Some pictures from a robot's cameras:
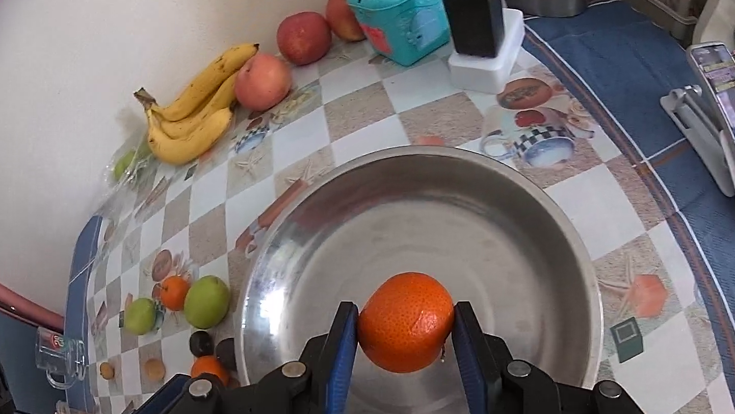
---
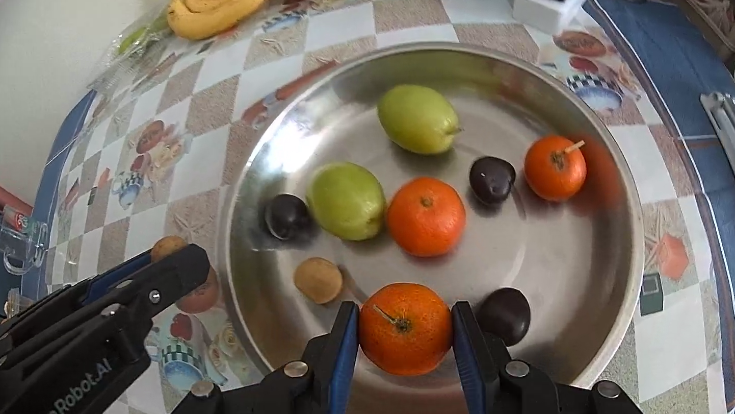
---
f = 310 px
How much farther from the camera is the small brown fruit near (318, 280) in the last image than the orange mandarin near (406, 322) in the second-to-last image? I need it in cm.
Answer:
5.2cm
